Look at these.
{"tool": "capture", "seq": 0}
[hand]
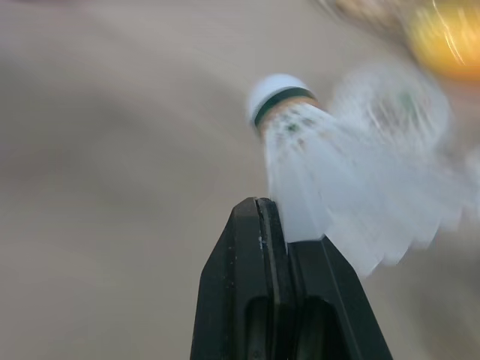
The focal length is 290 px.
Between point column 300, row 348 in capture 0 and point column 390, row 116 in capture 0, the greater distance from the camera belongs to point column 390, row 116 in capture 0.
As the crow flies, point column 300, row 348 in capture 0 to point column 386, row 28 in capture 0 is 11.9 inches.
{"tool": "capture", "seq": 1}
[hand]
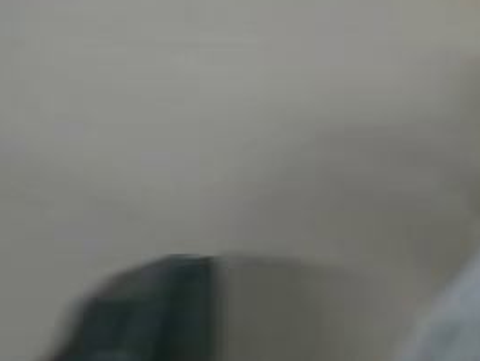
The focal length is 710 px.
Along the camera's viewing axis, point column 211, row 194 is 4.4 inches out.
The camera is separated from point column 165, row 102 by 4.8 inches.
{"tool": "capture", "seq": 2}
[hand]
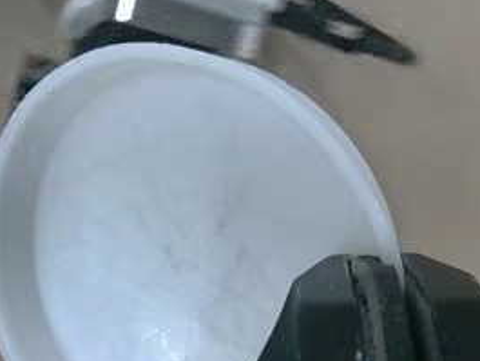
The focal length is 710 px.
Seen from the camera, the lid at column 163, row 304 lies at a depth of 4.8 inches.
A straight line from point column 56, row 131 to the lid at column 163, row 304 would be 1.3 inches long.
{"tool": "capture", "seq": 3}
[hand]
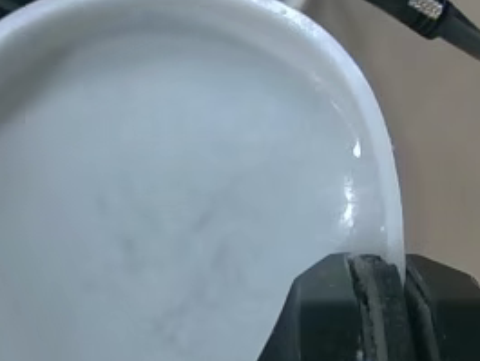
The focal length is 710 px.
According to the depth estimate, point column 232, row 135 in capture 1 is 4.7 inches from the camera.
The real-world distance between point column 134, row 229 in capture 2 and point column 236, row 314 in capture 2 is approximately 0.9 inches.
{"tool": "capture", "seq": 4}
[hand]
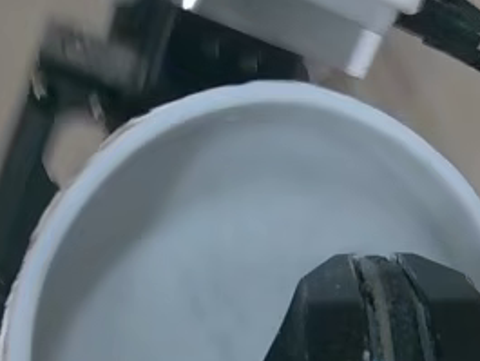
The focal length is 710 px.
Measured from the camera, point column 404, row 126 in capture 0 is 7.1 inches away.
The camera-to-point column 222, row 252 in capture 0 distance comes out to 2.7 inches.
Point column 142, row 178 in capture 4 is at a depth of 3.7 inches.
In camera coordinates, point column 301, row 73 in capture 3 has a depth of 4.2 inches.
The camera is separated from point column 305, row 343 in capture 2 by 2.7 inches.
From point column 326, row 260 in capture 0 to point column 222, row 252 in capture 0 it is 0.9 inches.
